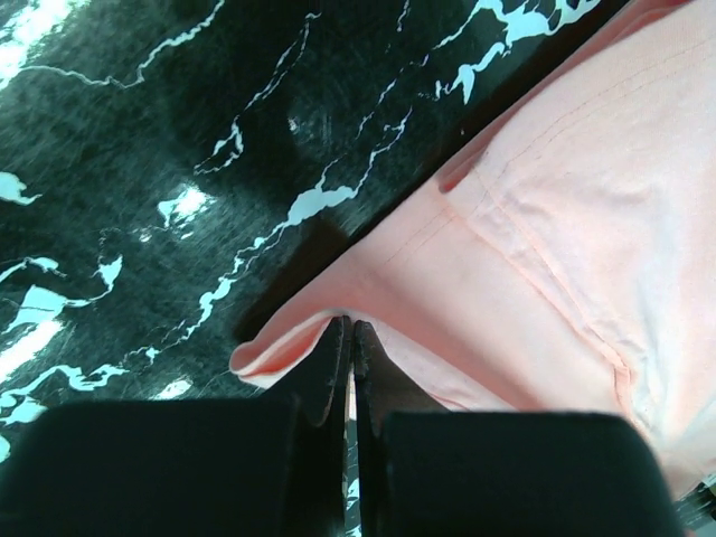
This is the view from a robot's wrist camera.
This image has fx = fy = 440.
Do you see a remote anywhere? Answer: no
Guess how far the spot at pixel (235,84) is from the lens. Answer in a sentence. Answer: The camera sees the spot at pixel (235,84) at a depth of 135 millimetres.
Point to the cloth, then give the depth in mm. Answer: (559,201), 193 millimetres
